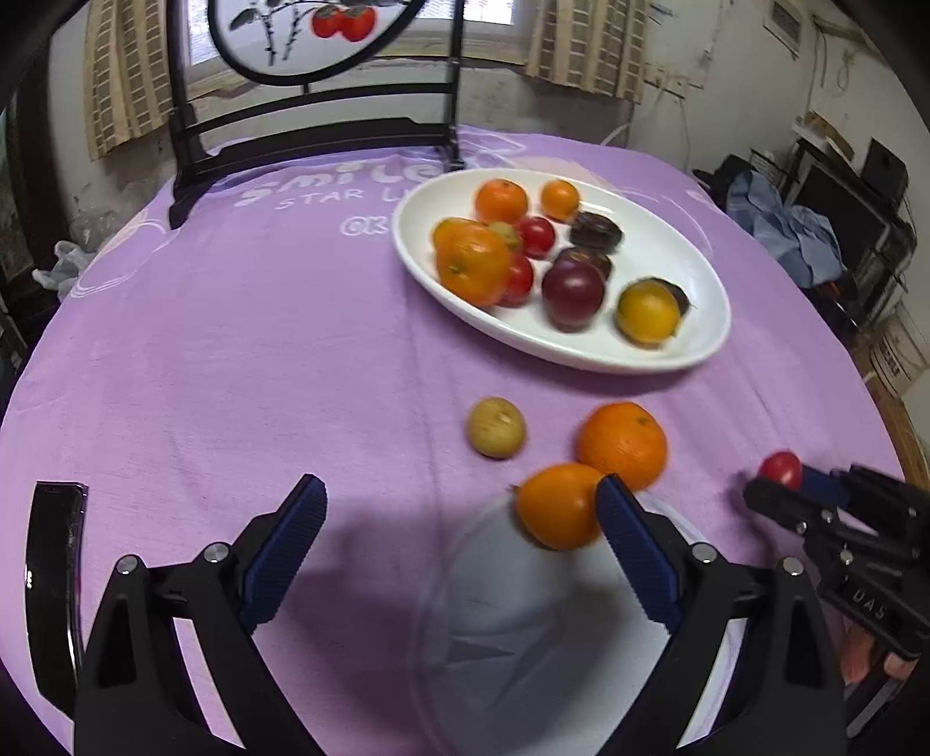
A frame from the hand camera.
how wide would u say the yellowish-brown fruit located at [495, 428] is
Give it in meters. 0.028 m.
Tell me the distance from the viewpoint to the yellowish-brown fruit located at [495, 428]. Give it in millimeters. 147 mm.
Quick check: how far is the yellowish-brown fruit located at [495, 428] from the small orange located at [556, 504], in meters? 0.041 m.
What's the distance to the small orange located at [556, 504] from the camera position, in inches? 4.9 in.
